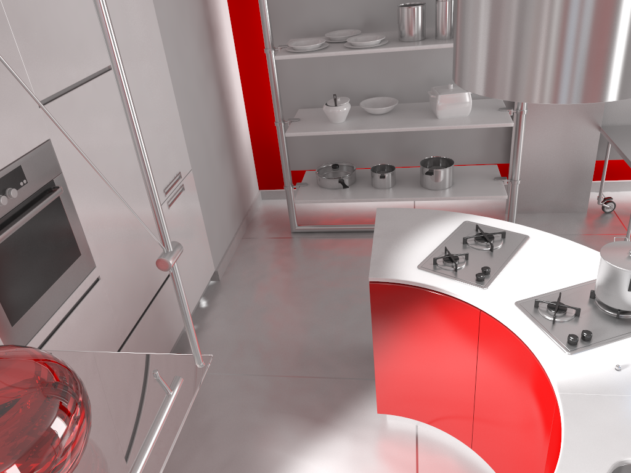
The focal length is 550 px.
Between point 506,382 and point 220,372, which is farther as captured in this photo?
point 220,372

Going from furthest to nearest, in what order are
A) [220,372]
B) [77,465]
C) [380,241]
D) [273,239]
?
1. [273,239]
2. [220,372]
3. [380,241]
4. [77,465]

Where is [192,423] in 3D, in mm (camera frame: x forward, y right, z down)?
(2780, -625, 951)

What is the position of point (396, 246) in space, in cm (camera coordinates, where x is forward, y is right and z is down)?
(239, 35, 4)

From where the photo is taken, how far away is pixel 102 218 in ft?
8.09

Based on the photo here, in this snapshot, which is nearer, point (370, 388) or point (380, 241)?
point (380, 241)

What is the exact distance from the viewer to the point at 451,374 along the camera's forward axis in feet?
7.43

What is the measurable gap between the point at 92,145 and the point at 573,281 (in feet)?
6.74

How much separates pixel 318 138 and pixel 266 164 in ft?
2.32

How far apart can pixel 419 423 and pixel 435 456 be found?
18 centimetres

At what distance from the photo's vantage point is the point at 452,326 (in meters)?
2.14

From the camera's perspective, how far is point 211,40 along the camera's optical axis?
12.6 ft

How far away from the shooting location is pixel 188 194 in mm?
3412

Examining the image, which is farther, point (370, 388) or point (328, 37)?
point (328, 37)

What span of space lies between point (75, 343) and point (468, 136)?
10.1ft

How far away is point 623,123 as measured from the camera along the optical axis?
3890mm

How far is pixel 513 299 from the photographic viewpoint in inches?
78.4

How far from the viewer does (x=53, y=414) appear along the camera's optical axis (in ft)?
1.82

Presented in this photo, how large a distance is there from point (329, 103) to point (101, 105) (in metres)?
1.69

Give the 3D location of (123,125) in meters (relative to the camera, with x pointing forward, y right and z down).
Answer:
(2.65, -0.93, -0.54)

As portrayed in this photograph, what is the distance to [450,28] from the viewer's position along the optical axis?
3321mm

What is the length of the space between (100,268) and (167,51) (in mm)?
1395

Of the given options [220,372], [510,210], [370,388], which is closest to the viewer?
[370,388]
